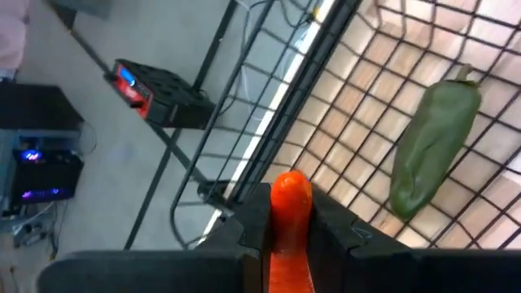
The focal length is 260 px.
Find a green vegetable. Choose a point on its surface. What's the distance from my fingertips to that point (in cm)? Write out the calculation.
Where the fingertips would meet: pixel (287, 195), depth ≈ 11.0 cm
Green vegetable: pixel (431, 142), depth ≈ 20.4 cm
Forward = object depth - fingertip depth = 20.4 - 11.0 = 9.4 cm
Right of the fingertips ≈ 12.2 cm
Down from the fingertips ≈ -2.4 cm
Distance = √(forward² + right² + down²) = √(9.4² + 12.2² + (-2.4)²) = 15.6 cm
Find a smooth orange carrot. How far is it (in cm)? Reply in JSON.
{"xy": [290, 279], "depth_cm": 9.7}
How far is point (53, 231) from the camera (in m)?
2.882
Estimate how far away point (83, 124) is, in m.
2.502
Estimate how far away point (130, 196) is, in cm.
201.7
